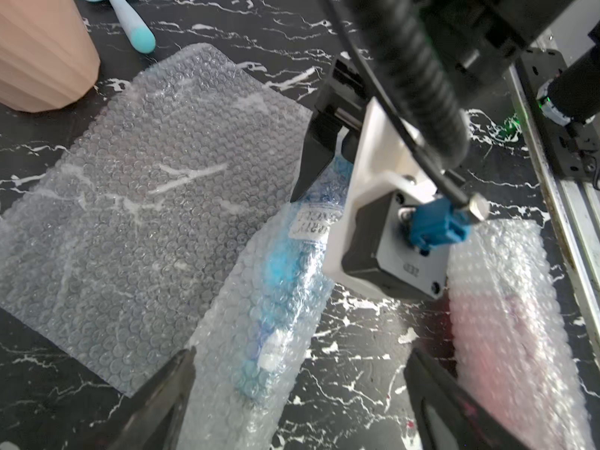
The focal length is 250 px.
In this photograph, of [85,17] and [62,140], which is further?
[85,17]

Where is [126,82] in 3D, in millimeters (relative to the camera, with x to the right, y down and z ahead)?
(-199, -153, 286)

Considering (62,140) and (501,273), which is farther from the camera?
(62,140)

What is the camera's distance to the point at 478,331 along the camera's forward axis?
0.20 m

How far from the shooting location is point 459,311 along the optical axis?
213 millimetres

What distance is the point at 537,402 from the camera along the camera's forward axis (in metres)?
0.17

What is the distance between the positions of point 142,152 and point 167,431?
0.840 ft

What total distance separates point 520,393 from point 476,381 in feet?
0.09

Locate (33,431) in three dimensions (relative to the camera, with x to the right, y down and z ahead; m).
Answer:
(-0.194, 0.141, 0.188)

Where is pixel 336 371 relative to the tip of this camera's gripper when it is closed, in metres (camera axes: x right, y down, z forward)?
(0.030, 0.069, 0.121)

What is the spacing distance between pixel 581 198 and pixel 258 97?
403 millimetres

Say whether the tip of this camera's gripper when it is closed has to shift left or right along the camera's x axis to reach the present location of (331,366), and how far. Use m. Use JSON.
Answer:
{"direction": "right", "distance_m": 0.026}

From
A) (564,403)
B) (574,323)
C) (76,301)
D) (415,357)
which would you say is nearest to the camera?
(415,357)

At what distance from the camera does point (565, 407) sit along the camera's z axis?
0.558ft

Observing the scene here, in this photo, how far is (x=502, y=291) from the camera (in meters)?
0.19

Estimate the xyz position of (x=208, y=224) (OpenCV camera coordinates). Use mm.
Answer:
(-89, 0, 245)

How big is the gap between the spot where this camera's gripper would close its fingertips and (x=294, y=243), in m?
0.09

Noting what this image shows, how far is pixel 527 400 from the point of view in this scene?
0.17m

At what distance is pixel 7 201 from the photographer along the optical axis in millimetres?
235

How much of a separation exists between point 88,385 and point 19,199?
0.17 m

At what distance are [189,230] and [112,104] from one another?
0.548 ft

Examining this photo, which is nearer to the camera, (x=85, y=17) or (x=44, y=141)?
(x=44, y=141)

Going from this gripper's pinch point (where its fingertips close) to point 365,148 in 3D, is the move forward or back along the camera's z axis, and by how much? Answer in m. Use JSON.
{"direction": "forward", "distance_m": 0.022}

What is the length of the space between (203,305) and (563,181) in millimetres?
431

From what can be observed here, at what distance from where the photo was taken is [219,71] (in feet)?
0.99

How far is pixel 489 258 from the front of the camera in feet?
0.63

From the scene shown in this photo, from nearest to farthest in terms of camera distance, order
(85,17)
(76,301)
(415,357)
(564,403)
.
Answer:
(415,357)
(564,403)
(76,301)
(85,17)
